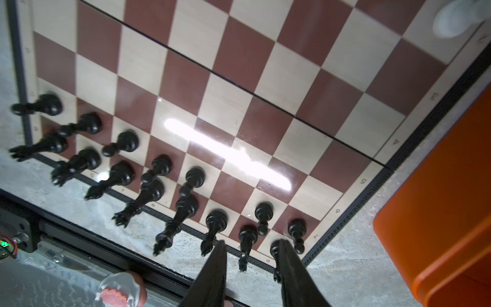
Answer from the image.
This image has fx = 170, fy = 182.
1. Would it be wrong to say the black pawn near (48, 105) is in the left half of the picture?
No.
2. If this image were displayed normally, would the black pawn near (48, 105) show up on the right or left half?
Left.
